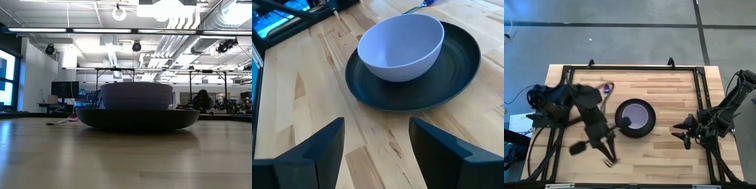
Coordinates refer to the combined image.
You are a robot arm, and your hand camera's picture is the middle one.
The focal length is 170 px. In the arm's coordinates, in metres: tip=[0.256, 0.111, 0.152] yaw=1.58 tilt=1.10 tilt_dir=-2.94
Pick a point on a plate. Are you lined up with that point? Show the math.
Plate: at (454, 68)
Where the gripper would land, going straight down: (415, 185)
Error right in the picture ≈ 0.109 m
Error up in the picture ≈ 0.188 m
Picture right, in the arm's axes = (cos(yaw), sin(yaw)) = (cos(1.58), sin(1.58)) = (-0.009, 1.000)
Picture up, in the arm's axes = (-sin(yaw), cos(yaw)) = (-1.000, -0.009)
Move = error right × picture right + error up × picture up = 0.109 × (-0.009, 1.000) + 0.188 × (-1.000, -0.009) = (-0.189, 0.107) m
Goal = tip + move = (0.256, 0.111) + (-0.189, 0.107) = (0.067, 0.218) m
Distance to move = √((-0.189)² + 0.107²) = 0.217 m
Lined up (within 0.02 m)? 0.217 ≥ 0.02, so no
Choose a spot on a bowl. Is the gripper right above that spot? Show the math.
Bowl: at (401, 44)
Where the gripper would land, going straight down: (415, 185)
Error right in the picture ≈ 0.027 m (as if seen from straight overhead; perspective puts the point's pixel left of the landing spot)
Error up in the picture ≈ 0.266 m
Picture right, in the arm's axes = (cos(yaw), sin(yaw)) = (cos(1.58), sin(1.58)) = (-0.009, 1.000)
Picture up, in the arm's axes = (-sin(yaw), cos(yaw)) = (-1.000, -0.009)
Move = error right × picture right + error up × picture up = 0.027 × (-0.009, 1.000) + 0.266 × (-1.000, -0.009) = (-0.266, 0.025) m
Goal = tip + move = (0.256, 0.111) + (-0.266, 0.025) = (-0.010, 0.136) m
Distance to move = √((-0.266)² + 0.025²) = 0.267 m
Lined up (within 0.02 m)? 0.267 ≥ 0.02, so no
